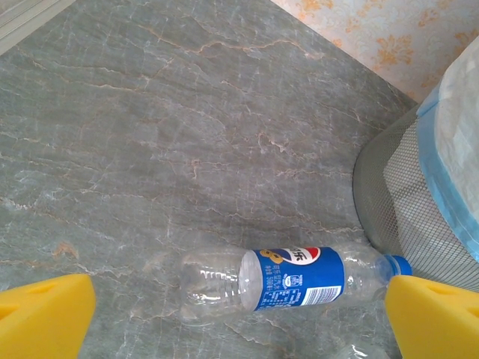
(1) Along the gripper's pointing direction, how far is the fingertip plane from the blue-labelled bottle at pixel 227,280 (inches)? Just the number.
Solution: 5.3
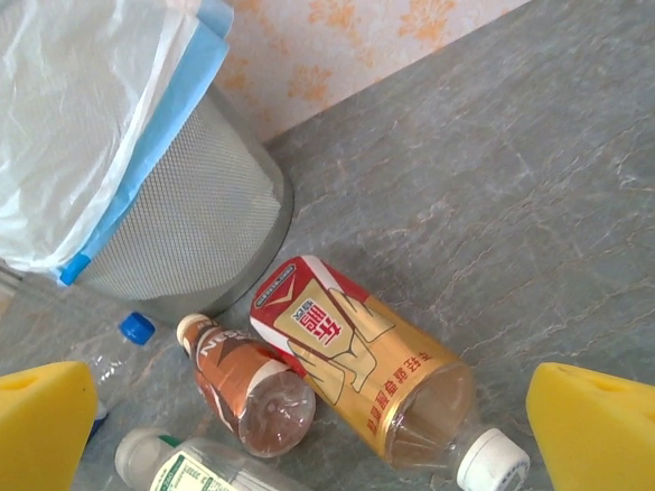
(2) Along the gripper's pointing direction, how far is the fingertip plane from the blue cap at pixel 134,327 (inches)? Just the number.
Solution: 9.8
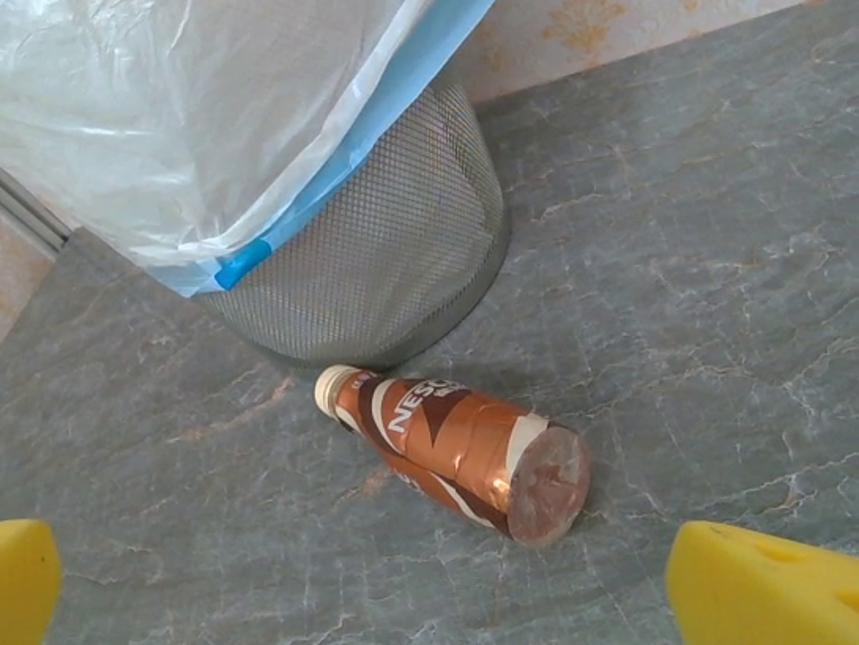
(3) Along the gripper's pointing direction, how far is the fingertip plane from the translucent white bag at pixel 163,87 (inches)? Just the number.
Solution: 6.4
